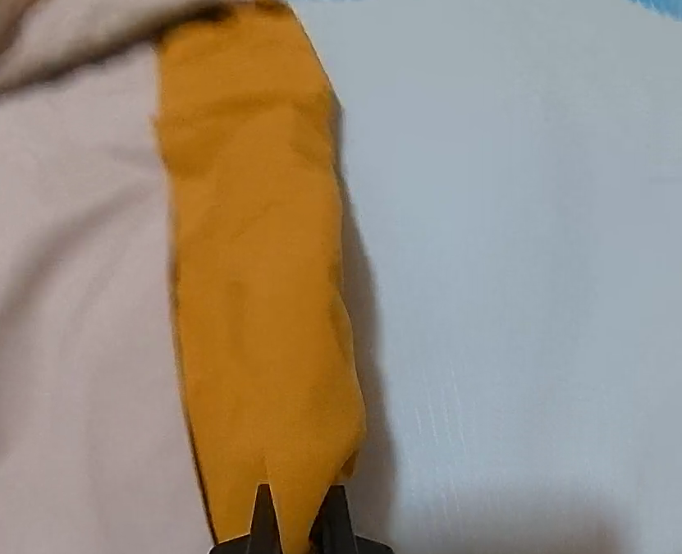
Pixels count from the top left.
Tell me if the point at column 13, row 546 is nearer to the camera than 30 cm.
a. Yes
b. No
a
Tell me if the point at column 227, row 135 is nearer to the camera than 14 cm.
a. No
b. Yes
a
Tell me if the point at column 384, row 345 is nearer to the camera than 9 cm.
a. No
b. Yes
a
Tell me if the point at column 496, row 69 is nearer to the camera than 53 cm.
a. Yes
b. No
a
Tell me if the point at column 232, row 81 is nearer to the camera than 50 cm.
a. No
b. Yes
b
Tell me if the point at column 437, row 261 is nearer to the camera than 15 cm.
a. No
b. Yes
a
